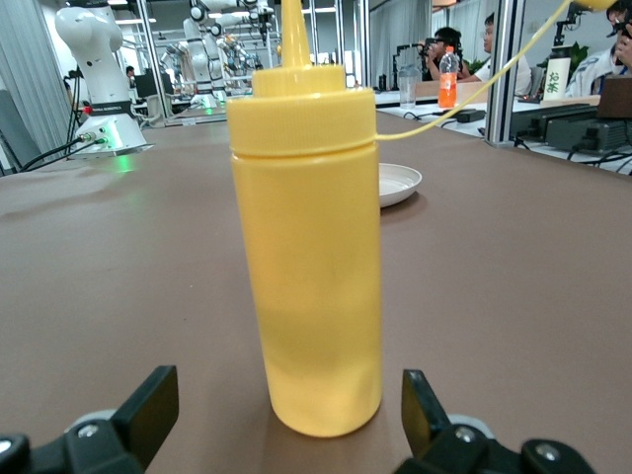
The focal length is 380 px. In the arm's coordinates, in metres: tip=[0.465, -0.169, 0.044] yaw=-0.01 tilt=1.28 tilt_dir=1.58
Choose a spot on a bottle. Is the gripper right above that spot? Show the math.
Bottle: pixel (303, 162)
Spot straight below the gripper: (306, 458)
Error right in the picture ≈ 0.015 m
Error up in the picture ≈ 0.006 m
Picture right, in the arm's axes = (cos(yaw), sin(yaw)) = (cos(-0.01), sin(-0.01)) = (1.000, -0.010)
Picture up, in the arm's axes = (-sin(yaw), cos(yaw)) = (0.010, 1.000)
Move = error right × picture right + error up × picture up = 0.015 × (1.000, -0.010) + 0.006 × (0.010, 1.000) = (0.015, 0.006) m
Target = tip + move = (0.465, -0.169) + (0.015, 0.006) = (0.480, -0.163) m
Length of the move = √(0.015² + 0.006²) = 0.016 m
Lined up (within 0.02 m)? 0.016 < 0.02, so yes
